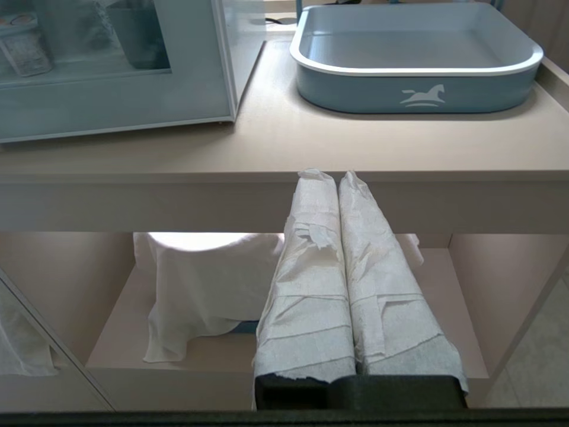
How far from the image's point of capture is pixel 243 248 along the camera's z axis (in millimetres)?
706

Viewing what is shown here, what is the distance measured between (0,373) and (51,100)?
66.0 cm

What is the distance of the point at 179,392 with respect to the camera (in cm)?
85.8

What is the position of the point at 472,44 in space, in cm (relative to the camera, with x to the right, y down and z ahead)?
(33.6, -30.3, 67.3)

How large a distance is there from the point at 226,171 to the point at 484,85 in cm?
33.8

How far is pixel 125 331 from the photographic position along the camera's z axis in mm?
868

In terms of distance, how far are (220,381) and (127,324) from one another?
25.3 cm

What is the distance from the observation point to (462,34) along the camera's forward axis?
0.714 metres

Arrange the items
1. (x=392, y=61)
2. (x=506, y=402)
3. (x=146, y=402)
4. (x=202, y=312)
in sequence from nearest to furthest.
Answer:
(x=392, y=61) < (x=202, y=312) < (x=146, y=402) < (x=506, y=402)

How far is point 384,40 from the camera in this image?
715mm

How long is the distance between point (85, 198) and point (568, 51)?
1.145 meters

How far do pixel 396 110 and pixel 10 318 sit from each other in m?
0.840

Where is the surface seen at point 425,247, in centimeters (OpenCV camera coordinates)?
(37.2, 8.8, 99.7)

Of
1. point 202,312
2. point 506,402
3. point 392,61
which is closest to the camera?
point 392,61

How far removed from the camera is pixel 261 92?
58.2 centimetres

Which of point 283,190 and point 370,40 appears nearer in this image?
point 283,190

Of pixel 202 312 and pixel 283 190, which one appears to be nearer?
pixel 283 190

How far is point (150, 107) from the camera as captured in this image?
48.9 cm

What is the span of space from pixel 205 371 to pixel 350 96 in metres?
0.606

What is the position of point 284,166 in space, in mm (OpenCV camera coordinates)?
(1, -53, 435)

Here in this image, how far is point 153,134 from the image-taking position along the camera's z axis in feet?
1.660

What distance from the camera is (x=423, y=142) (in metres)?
0.454

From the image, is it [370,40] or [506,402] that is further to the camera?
[506,402]
